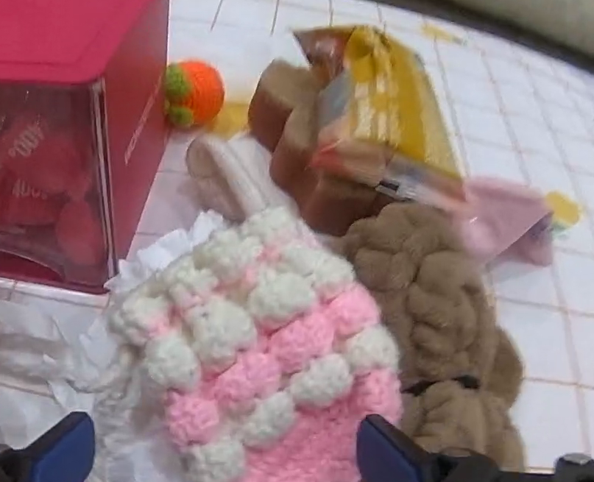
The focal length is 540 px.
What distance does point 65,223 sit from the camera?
221mm

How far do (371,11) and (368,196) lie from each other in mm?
327

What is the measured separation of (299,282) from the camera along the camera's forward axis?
0.173 m

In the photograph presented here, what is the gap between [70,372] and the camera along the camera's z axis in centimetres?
21.5

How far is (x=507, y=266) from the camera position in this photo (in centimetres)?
31.3

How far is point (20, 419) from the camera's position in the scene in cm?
20.0

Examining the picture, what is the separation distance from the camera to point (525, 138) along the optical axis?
41.1cm

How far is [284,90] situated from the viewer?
30.8 centimetres

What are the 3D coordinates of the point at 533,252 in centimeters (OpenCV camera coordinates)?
(14.2, 0.5, 30.9)

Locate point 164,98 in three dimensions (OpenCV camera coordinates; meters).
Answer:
(-0.071, -0.080, 0.293)

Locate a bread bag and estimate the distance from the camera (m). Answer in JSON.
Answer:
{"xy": [375, 120], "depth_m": 0.244}

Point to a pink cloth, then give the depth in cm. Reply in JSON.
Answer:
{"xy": [508, 223], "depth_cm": 27.7}

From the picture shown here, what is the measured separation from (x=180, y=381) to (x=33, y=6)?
0.164 meters

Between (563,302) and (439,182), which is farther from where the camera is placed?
(563,302)

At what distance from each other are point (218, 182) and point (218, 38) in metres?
0.201

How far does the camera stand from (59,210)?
0.216 metres

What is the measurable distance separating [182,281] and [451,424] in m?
0.103

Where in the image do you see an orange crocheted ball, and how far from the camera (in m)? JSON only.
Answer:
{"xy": [192, 90], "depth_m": 0.312}

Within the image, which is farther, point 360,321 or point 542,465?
point 542,465

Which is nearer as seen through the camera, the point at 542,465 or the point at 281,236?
the point at 281,236
